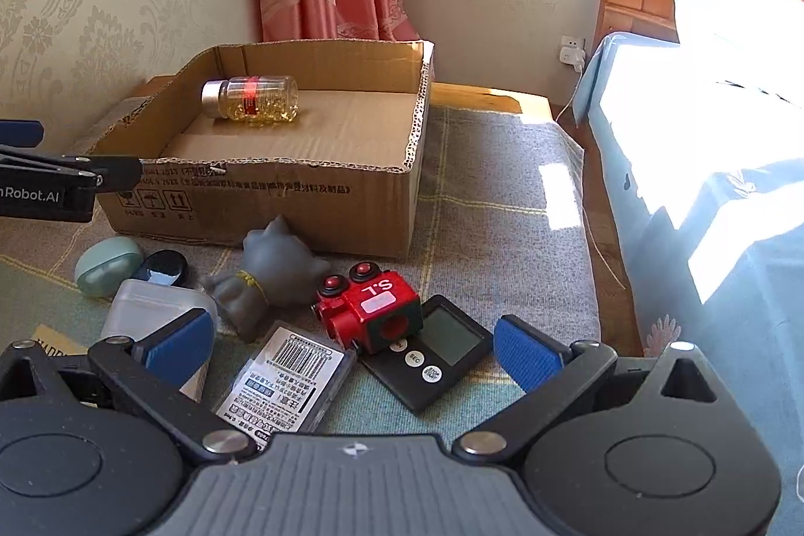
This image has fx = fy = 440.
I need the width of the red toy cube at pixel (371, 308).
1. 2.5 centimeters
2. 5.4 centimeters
2
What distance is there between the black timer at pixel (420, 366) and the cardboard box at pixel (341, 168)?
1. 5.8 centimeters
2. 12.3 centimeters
2
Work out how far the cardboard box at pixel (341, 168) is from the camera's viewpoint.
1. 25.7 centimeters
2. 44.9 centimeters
1
